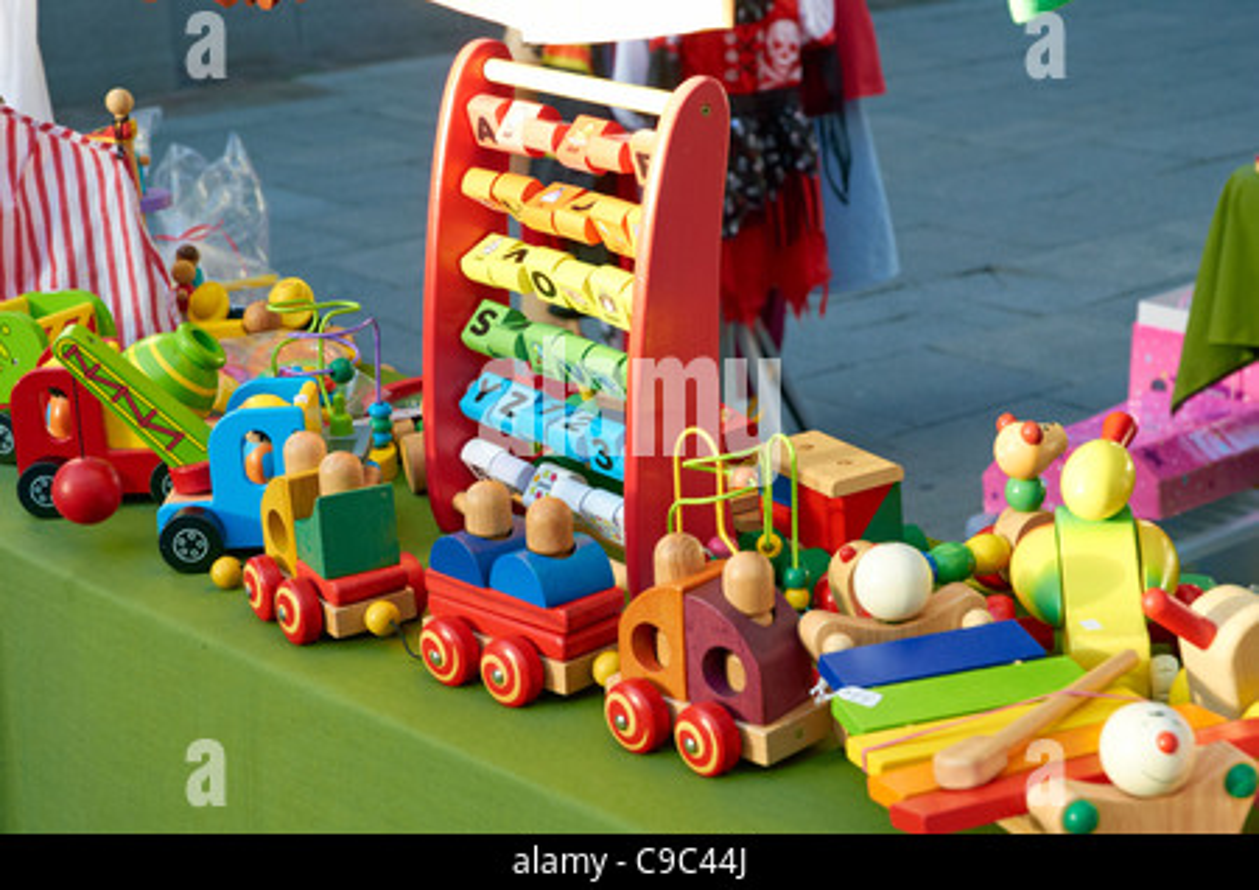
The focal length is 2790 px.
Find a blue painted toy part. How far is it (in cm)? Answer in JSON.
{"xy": [930, 656], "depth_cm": 170.8}
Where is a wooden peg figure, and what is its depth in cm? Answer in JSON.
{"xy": [124, 130], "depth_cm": 247.1}
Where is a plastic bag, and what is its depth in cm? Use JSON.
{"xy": [214, 211], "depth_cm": 283.1}
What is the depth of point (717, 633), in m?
1.694
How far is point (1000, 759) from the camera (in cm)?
160.0
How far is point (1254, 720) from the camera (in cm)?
163.7
